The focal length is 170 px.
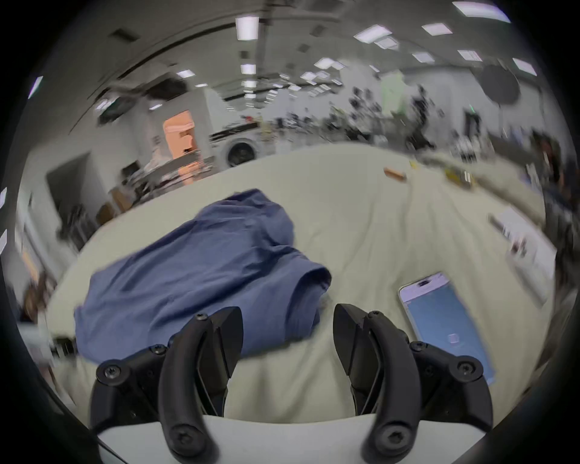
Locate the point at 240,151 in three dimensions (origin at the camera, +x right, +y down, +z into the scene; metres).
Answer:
(-0.580, -0.948, 1.812)

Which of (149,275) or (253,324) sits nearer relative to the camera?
(253,324)

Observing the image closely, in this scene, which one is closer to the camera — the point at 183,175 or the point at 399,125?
the point at 399,125

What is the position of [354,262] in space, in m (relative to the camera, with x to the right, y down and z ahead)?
(0.083, 0.040, 0.212)

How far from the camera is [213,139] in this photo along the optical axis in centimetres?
162.6

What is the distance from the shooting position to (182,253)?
289mm

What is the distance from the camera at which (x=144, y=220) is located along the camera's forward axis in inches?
22.22

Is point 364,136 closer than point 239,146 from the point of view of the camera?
No

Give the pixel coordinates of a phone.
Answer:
(445, 325)

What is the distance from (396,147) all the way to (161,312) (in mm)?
4443

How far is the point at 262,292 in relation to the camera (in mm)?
170

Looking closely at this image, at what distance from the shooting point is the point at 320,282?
0.171 meters

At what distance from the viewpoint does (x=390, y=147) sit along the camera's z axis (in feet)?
10.448

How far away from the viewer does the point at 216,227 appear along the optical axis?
1.062ft

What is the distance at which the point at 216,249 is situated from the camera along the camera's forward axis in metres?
0.278

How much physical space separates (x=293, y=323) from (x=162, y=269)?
0.276 meters

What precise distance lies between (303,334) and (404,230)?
0.219 meters

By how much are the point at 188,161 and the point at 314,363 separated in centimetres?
222.6
